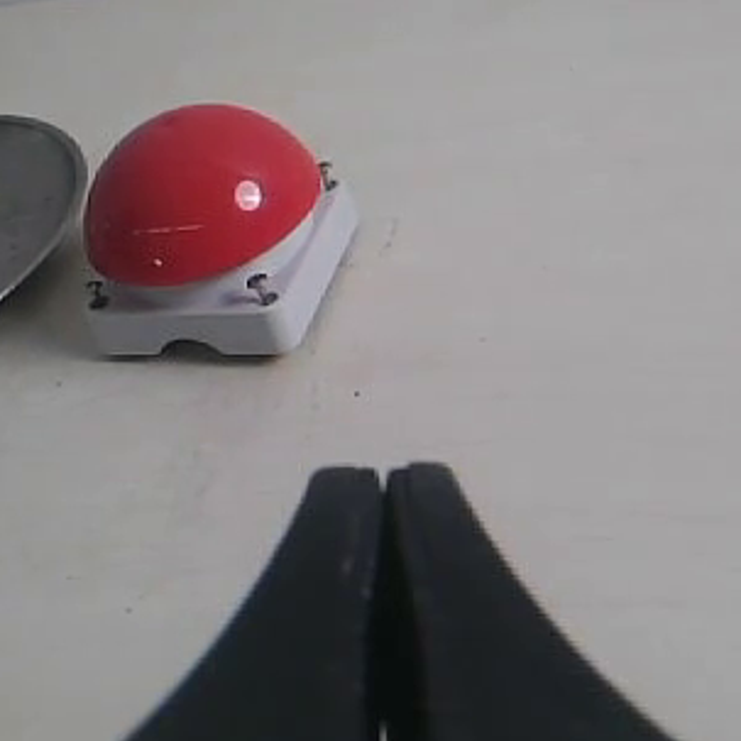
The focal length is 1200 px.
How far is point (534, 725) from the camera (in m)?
0.073
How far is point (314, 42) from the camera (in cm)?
65.0
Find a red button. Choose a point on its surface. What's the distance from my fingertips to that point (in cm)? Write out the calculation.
Where the fingertips would meet: pixel (386, 557), depth: about 12.0 cm
Red button: pixel (209, 182), depth: about 43.6 cm
Ahead = object depth - fingertip depth = 43.6 - 12.0 = 31.6 cm
Right of the fingertips: about -6.0 cm
Down from the fingertips: about -4.7 cm
Straight-line distance = sqrt(ahead^2 + right^2 + down^2) = sqrt(31.6^2 + (-6.0)^2 + (-4.7)^2) = 32.5 cm
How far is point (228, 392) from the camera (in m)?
0.436
